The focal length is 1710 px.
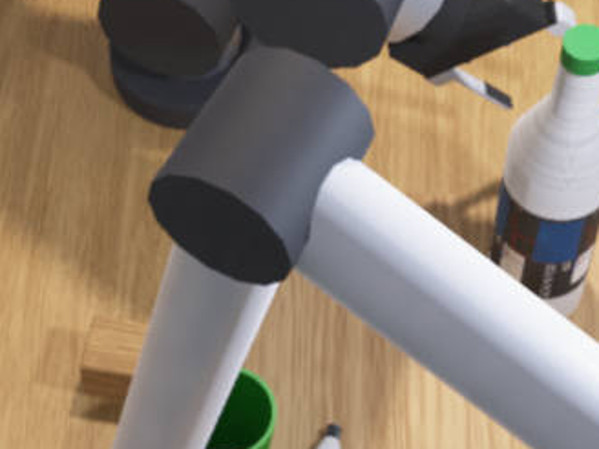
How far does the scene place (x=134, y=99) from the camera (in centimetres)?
144.2

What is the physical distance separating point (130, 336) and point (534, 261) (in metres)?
0.305

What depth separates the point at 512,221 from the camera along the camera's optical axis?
4.118 ft

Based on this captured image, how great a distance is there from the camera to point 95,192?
141.9cm

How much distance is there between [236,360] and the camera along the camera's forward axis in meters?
0.835

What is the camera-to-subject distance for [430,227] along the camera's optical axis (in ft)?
2.275

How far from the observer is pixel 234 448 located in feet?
4.225

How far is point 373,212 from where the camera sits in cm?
68.2

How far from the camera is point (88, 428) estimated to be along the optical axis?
4.268ft

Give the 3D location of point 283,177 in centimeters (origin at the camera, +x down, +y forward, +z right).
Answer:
(-1.8, 66.5, -0.6)

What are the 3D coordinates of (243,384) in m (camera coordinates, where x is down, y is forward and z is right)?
(0.114, 1.224, -0.040)

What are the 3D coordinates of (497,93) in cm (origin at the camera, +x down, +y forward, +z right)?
(-10.1, 134.6, 15.3)

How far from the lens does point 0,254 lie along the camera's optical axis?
54.56 inches
